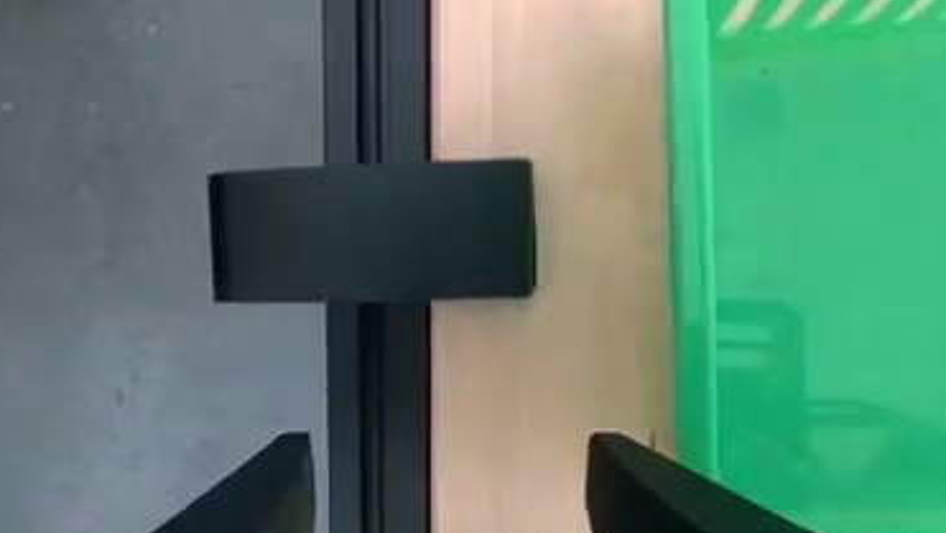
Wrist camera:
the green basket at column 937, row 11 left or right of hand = right
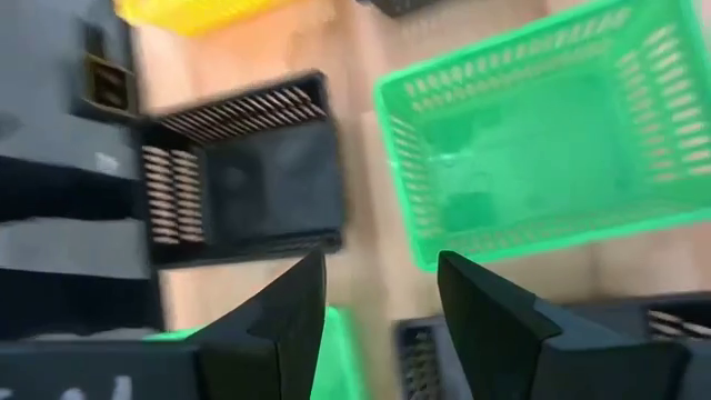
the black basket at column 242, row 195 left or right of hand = left
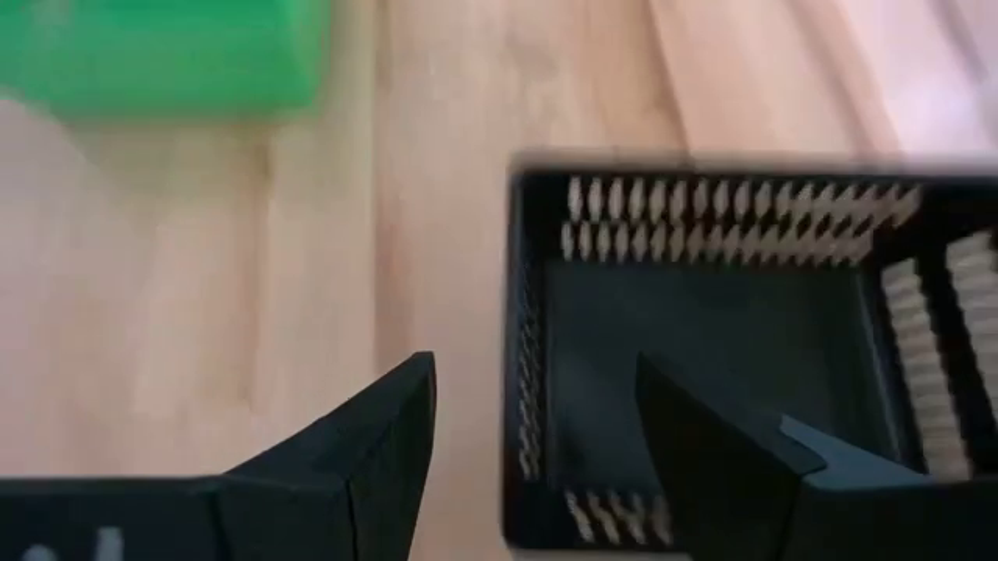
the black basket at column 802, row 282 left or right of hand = right
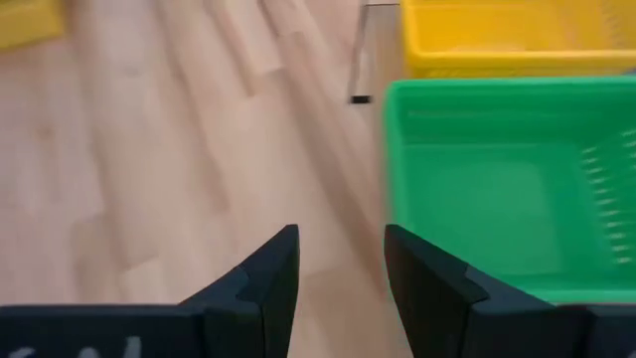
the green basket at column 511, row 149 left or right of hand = right
